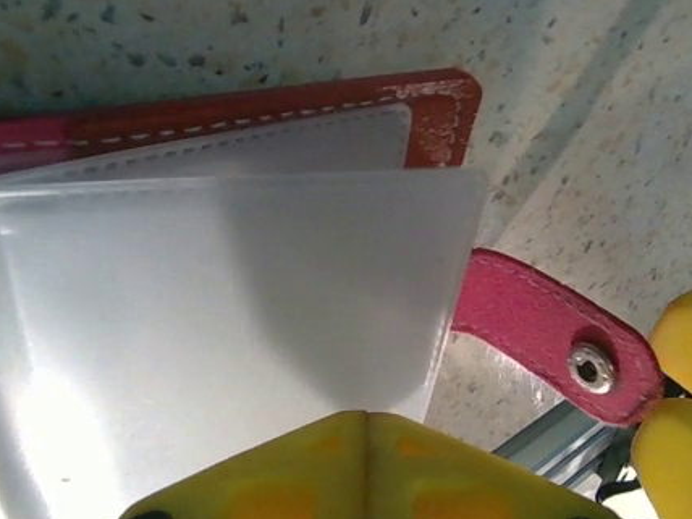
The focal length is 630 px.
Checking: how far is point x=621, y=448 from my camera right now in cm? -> 31.3
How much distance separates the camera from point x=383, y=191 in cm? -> 7.8
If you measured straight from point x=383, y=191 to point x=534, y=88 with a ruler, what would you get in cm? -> 5.3
